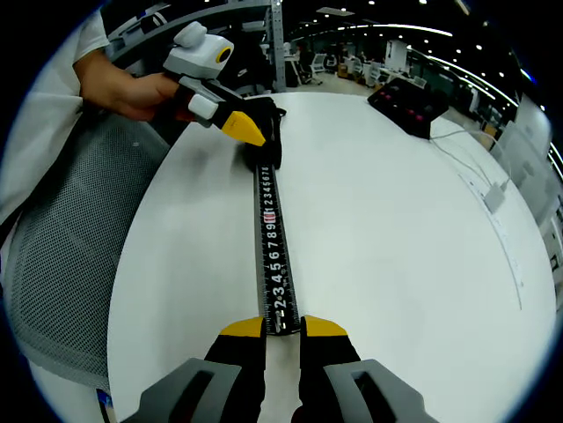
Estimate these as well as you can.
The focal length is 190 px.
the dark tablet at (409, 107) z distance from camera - 321 millimetres.
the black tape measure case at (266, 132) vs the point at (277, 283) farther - The black tape measure case at (266, 132).
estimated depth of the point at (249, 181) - 215 millimetres.
